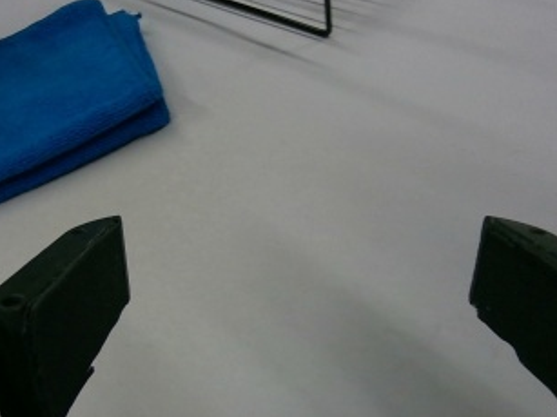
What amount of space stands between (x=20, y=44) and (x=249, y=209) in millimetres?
240

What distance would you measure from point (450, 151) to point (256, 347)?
0.12m

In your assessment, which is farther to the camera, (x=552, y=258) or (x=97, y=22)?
(x=97, y=22)

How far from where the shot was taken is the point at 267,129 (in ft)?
0.70

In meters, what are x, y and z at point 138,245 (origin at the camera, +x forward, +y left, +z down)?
(0.179, 0.065, 0.017)

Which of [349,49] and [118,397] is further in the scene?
[349,49]

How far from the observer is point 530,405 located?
0.404 feet

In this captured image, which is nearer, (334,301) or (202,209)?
(334,301)

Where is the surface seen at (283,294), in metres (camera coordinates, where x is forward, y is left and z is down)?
(0.155, -0.002, 0.034)

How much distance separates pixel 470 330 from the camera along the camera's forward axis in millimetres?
138

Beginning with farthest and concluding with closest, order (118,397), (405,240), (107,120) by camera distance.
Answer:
(107,120) → (405,240) → (118,397)

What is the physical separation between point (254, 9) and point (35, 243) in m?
0.22

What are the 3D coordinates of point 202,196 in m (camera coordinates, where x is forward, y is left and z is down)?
(0.191, 0.037, -0.006)

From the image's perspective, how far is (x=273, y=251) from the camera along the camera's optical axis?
16.8 centimetres

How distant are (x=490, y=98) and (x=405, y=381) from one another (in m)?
0.15

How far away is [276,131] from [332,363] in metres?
0.12

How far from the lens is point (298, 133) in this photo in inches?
8.17

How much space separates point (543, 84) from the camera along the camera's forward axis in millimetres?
204

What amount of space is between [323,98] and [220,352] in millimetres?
145

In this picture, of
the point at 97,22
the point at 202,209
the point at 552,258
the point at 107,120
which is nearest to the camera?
the point at 552,258

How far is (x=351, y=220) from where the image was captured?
17.1 cm

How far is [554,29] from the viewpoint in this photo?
229mm

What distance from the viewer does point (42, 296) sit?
0.201ft
